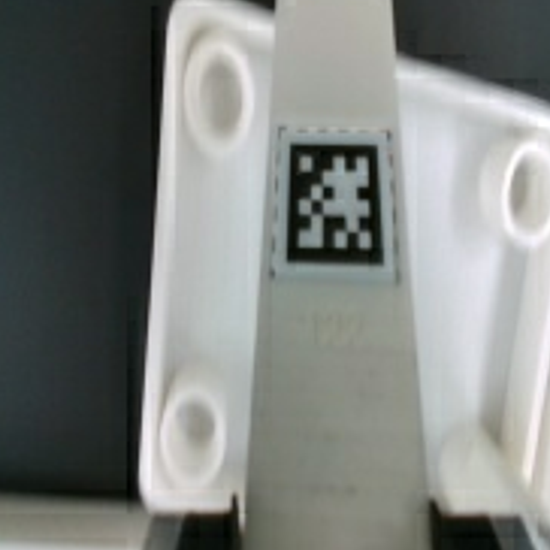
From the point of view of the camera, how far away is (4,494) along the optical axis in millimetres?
272

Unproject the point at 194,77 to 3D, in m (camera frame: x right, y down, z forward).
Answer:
(-0.041, -0.058, 0.252)

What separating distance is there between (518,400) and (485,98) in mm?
102

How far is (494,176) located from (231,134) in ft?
0.472

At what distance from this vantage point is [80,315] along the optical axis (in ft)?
0.869

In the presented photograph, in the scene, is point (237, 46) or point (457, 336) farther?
point (457, 336)

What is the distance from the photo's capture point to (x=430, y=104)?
263 millimetres

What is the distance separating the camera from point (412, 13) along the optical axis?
0.853ft

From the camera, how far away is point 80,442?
272mm

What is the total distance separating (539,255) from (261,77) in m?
0.167

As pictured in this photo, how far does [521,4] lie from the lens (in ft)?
0.863

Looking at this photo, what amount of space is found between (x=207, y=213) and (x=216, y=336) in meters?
0.040

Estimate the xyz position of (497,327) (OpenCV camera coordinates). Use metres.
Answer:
(0.134, 0.018, 0.282)

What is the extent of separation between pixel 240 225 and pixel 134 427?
0.088m

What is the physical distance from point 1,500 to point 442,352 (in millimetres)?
255

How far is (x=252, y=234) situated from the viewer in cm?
26.5

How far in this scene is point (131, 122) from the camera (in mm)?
257

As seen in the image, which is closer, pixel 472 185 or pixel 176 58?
pixel 176 58

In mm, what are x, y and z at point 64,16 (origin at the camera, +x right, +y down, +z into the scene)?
(-106, -73, 250)

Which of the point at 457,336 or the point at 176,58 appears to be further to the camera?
the point at 457,336

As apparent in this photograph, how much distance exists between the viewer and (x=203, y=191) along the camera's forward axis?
261 mm
